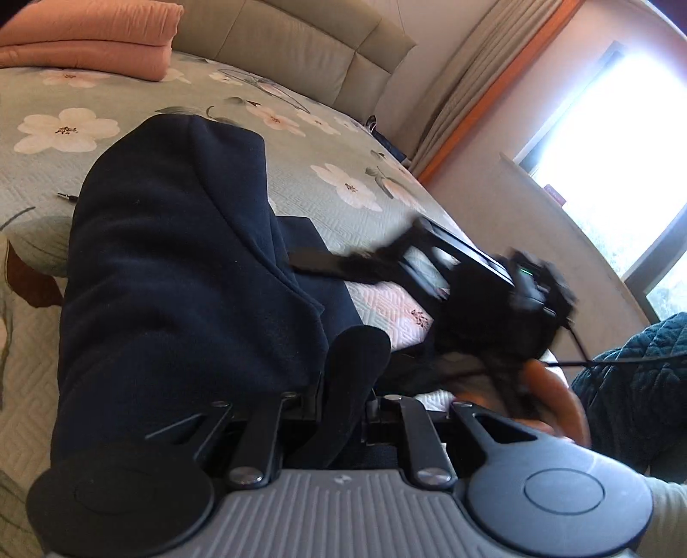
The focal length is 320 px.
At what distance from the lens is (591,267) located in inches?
50.86

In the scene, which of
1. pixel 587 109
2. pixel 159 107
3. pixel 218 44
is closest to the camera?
pixel 159 107

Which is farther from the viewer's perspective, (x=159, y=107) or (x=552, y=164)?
(x=552, y=164)

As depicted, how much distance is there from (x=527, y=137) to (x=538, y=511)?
2.025 m

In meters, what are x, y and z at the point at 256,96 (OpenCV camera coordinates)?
(-0.308, -0.732, 0.916)

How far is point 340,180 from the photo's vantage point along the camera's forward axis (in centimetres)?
75.2

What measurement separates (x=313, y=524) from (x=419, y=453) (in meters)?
0.030

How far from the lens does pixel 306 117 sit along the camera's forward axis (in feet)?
3.435

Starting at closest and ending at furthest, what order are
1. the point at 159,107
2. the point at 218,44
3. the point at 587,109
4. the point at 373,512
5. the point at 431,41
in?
1. the point at 373,512
2. the point at 159,107
3. the point at 218,44
4. the point at 587,109
5. the point at 431,41

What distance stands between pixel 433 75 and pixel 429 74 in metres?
0.035

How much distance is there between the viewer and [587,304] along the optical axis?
1.311 metres

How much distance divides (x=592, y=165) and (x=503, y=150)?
1.822ft

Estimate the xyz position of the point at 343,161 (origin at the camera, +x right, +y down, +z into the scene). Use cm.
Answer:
(-0.6, -42.5, 88.0)

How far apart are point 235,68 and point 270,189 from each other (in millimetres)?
1040

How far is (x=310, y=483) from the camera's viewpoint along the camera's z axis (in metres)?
0.060

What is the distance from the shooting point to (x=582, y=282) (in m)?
1.329

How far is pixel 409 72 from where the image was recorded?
1.626 metres

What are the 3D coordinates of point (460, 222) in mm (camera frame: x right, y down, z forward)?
(696, -501, 1799)

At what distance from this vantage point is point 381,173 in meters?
1.046

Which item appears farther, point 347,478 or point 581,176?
point 581,176

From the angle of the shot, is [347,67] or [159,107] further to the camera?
[347,67]

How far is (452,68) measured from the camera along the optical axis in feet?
5.250

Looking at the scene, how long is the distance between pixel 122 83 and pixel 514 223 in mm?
1842
